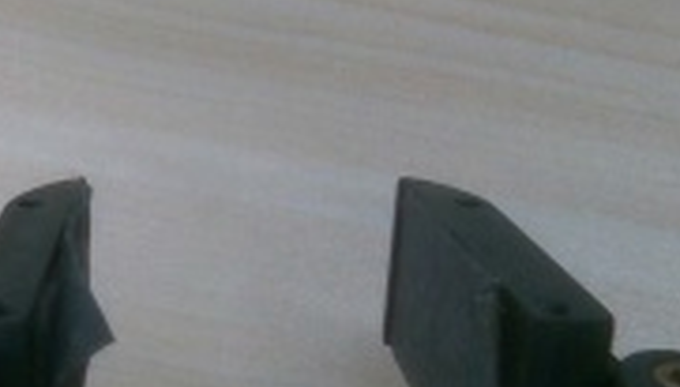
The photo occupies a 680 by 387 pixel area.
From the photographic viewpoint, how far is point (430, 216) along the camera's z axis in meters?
0.096

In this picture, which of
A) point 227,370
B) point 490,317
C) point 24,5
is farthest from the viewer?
point 24,5

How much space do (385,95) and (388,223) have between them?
2.5cm

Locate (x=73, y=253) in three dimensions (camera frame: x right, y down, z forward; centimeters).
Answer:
(-3.1, 0.7, 9.1)

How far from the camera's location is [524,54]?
161 millimetres

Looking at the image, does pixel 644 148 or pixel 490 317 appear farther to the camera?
pixel 644 148

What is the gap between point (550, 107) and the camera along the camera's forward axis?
0.517 ft

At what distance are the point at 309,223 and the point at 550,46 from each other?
5.6 cm

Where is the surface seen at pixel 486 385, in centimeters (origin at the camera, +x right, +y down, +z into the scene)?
(1.3, 1.8, 8.2)

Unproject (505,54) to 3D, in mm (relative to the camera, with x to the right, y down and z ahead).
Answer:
(30, -26, 161)

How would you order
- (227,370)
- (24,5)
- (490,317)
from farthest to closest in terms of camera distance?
(24,5), (227,370), (490,317)

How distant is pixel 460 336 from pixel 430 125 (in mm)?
73

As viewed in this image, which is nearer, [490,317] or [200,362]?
[490,317]

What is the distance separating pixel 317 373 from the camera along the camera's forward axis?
140mm

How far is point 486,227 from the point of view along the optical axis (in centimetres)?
9.3

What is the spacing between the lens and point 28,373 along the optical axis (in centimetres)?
6.8

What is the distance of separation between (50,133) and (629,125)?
106mm

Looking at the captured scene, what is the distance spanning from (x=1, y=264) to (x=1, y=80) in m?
0.091

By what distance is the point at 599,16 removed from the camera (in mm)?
164

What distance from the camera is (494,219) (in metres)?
0.095

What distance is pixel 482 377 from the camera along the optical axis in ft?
0.271

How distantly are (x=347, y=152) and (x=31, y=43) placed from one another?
68 millimetres

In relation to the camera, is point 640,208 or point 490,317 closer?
point 490,317
